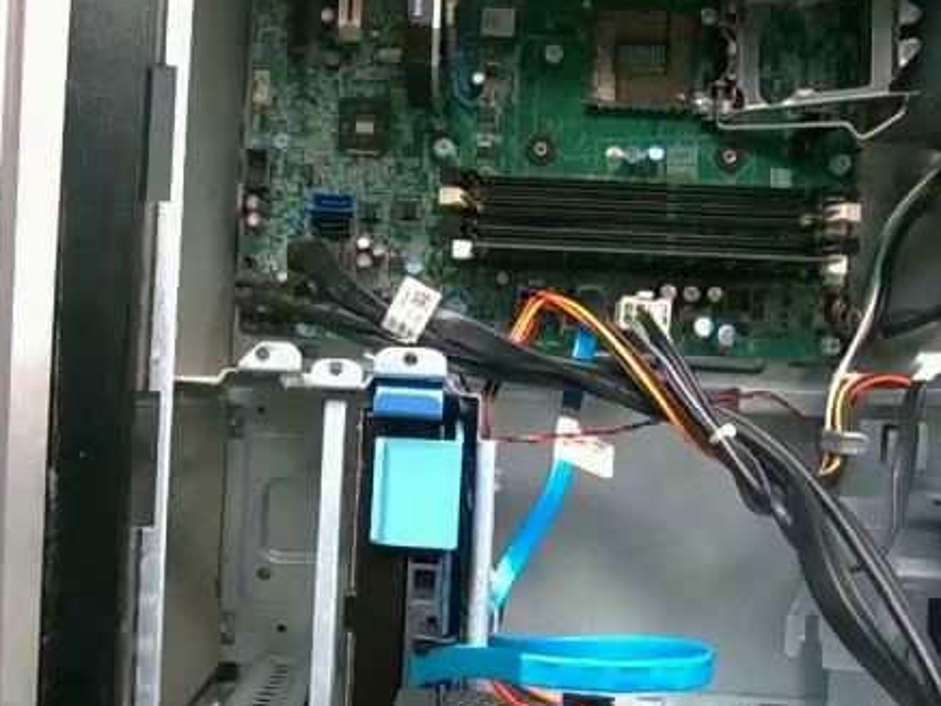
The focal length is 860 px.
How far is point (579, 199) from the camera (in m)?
0.336
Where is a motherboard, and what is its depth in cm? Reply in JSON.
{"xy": [594, 87], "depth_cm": 34.0}
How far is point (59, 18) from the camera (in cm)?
37.5
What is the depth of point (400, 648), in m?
0.211
